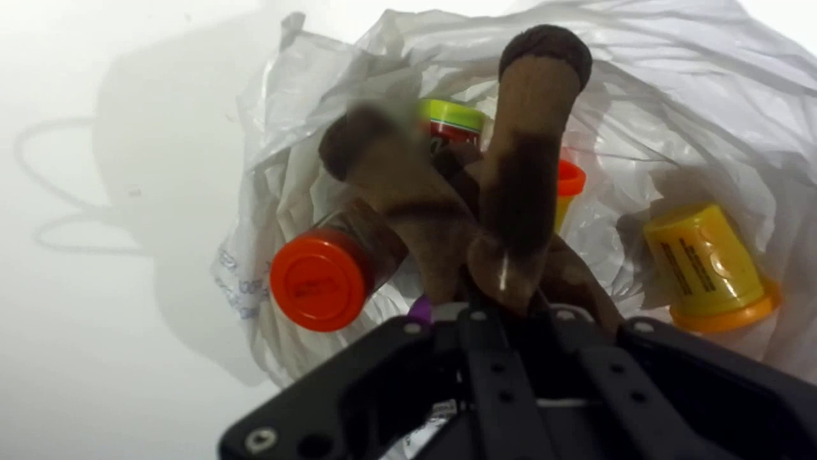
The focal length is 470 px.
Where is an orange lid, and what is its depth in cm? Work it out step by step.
Location: (319, 270)
Edges: (280, 307), (365, 254)
Span in the image = sqrt((365 - 280)**2 + (307 - 254)**2) = 100 px
True span ~ 4.3 cm
Depth = focal length * true span / span in the image = 470 * 4.3 / 100 = 20.2 cm
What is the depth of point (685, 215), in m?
0.233
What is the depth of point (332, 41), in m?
0.174
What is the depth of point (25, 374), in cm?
41.8
